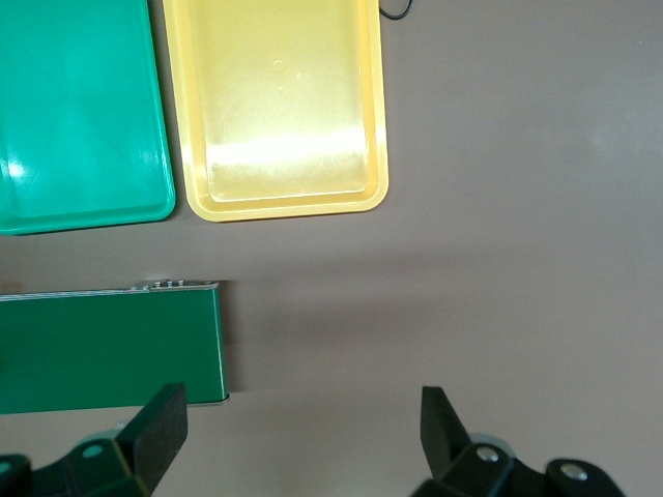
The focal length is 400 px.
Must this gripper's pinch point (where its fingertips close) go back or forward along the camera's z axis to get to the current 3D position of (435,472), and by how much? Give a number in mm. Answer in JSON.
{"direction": "back", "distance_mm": 41}

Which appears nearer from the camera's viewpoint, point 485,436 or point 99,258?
point 99,258

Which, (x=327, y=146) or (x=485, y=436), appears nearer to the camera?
(x=327, y=146)

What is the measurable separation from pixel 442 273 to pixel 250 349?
297 mm

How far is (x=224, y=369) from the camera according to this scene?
525 millimetres

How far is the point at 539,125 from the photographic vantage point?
546 millimetres

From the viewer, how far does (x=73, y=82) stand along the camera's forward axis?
52.3 centimetres

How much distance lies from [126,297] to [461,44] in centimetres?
54.2

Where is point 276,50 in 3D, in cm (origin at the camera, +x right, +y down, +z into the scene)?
(-7.6, -26.2, 52.3)

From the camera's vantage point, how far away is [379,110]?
0.515m

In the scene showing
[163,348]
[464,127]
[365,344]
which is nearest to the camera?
[163,348]

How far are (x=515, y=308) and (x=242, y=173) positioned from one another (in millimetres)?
432

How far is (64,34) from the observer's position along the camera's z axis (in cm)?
51.5

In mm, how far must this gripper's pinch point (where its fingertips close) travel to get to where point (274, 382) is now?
449

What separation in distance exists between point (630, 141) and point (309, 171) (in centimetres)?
44.8

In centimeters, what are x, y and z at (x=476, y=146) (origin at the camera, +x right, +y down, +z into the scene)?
(19.5, -14.2, 54.8)

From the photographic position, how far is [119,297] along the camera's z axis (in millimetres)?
493

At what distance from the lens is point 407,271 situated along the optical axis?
56.9cm

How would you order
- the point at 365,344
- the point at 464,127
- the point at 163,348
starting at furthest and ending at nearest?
the point at 365,344 > the point at 464,127 > the point at 163,348

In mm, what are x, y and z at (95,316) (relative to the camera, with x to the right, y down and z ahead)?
(-297, 82, 495)

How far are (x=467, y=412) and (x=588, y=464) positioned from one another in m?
0.555

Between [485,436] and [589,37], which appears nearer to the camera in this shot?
[589,37]

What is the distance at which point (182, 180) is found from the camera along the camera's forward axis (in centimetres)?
54.2

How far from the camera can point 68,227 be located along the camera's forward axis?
0.528 metres

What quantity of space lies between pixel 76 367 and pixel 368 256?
40.5 centimetres

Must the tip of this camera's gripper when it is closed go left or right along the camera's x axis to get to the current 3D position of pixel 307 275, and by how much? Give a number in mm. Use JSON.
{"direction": "left", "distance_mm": 27}

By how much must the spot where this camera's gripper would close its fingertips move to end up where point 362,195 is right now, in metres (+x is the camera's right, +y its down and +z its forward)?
(0.049, -0.134, 0.379)
